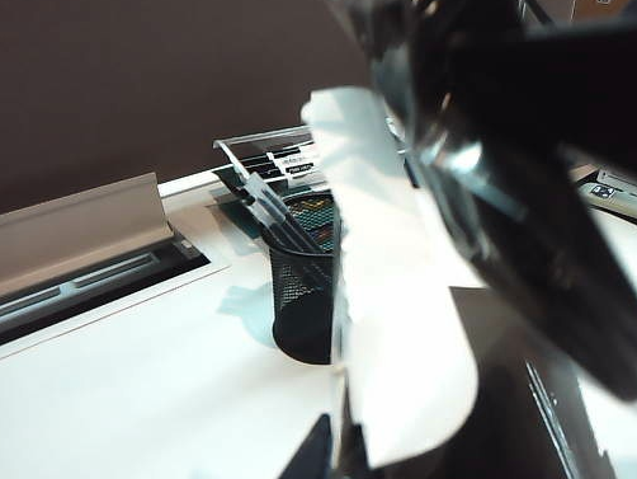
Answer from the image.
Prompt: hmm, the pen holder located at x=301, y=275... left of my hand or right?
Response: To center on the pen holder, the arm must translate left.

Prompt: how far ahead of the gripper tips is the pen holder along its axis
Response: Measured along the approach axis, the fingertips are short of the pen holder by 28.8 cm.

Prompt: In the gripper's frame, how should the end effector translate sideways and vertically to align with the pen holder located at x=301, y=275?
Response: To line the gripper up with the pen holder located at x=301, y=275 in its own frame, it should move 6.4 cm to the left and 17.5 cm down.

